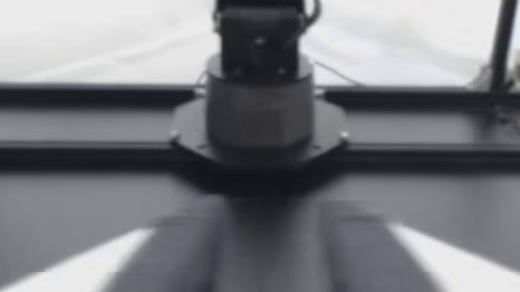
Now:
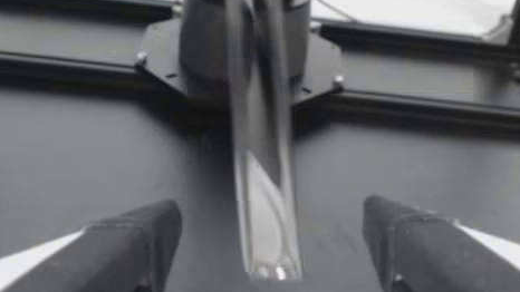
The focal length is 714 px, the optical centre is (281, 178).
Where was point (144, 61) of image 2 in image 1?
[178, 137]
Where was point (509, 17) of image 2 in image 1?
[488, 67]
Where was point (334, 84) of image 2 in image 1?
[340, 139]
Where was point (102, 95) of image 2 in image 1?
[144, 169]
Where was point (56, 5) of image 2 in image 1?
[95, 98]
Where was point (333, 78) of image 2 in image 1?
[338, 135]
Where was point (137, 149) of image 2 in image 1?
[180, 211]
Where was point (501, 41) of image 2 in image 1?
[484, 89]
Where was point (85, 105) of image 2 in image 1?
[131, 179]
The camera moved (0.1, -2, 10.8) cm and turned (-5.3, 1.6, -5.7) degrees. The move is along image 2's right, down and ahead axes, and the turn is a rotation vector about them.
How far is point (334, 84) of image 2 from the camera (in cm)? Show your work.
Same point in image 1: (340, 139)
Lens distortion: small
Without the rotation = (340, 139) rotated by (5.3, -1.6, 5.7) degrees = (327, 78)
Parallax in x = 327 − 334 = -7 px, too small to triangulate
Depth by eye ≈ 68.8 cm
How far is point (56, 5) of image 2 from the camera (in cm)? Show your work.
Same point in image 1: (95, 98)
Lens distortion: small
Without the rotation = (95, 98) rotated by (5.3, -1.6, 5.7) degrees = (83, 10)
Parallax in x = 83 − 56 = 27 px
Pixels from centre = 83 − 281 = -198 px
Depth = (focal length × move right − pixels from centre × move ahead) ÷ parallax = (714 × 0.1 − (-198) × 10.8) ÷ 27 = (71.4 − (-2138.4)) ÷ 27 = 2209.8 ÷ 27 = 81.8 cm
